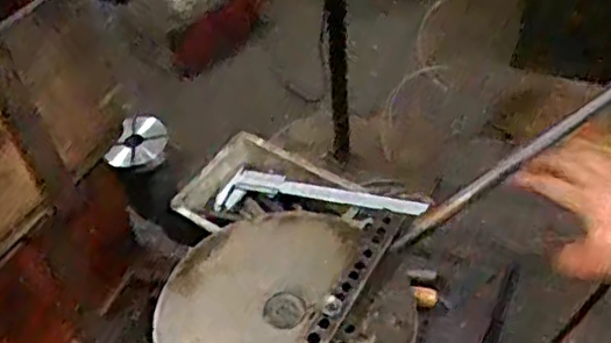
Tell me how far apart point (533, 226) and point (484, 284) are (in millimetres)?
116

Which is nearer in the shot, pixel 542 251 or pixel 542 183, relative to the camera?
pixel 542 183

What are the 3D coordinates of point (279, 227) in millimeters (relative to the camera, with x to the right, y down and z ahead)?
(-21, 46, 577)

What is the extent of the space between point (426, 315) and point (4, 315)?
1.257ft

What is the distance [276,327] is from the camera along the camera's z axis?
513mm

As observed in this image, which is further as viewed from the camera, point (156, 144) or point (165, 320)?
point (156, 144)

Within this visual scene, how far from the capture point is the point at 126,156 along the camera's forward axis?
0.725 meters

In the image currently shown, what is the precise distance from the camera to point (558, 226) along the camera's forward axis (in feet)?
2.004

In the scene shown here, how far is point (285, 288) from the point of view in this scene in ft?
1.756

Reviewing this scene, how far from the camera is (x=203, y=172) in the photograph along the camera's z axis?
2.566 feet

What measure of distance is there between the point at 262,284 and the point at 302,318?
0.152ft

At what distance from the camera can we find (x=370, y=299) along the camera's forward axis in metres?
0.521

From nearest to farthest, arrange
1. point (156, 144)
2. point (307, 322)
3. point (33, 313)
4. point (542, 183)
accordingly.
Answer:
point (307, 322) < point (542, 183) < point (33, 313) < point (156, 144)

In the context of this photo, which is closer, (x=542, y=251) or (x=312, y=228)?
(x=312, y=228)

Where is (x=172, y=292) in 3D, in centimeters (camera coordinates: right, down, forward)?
(-10.0, 9.1, 53.6)

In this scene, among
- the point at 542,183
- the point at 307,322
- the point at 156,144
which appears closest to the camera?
the point at 307,322

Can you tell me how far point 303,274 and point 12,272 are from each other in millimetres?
264

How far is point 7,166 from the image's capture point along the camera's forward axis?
507 millimetres

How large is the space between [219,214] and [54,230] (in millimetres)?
172

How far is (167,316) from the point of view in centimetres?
51.9

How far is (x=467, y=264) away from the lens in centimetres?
70.9

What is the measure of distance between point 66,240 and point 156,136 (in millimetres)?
139

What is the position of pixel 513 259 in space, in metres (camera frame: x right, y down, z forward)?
(0.202, 0.086, 0.681)
